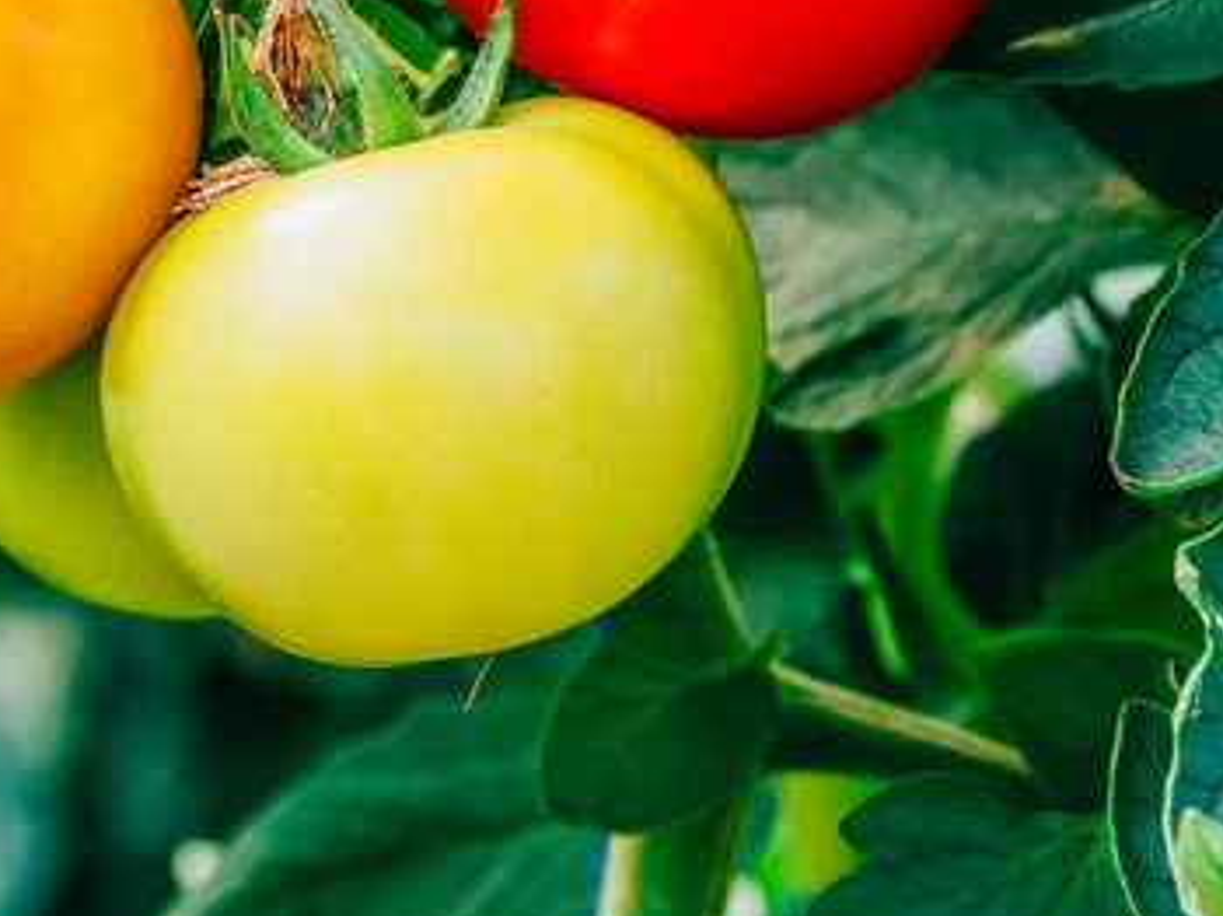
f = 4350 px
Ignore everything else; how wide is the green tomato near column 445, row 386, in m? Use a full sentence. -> A gripper closing on the green tomato near column 445, row 386 needs an opening of about 0.065 m.
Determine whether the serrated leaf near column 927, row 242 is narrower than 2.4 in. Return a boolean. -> True
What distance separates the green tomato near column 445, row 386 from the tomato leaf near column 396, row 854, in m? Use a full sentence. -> The distance separating the green tomato near column 445, row 386 and the tomato leaf near column 396, row 854 is roughly 0.216 m.
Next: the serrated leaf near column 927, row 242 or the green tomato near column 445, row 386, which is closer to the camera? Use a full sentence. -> Of the green tomato near column 445, row 386 and the serrated leaf near column 927, row 242, the one nearer the lens is the green tomato.
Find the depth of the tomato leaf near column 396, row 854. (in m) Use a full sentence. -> Along the camera's viewing axis, the tomato leaf near column 396, row 854 is 0.621 m out.
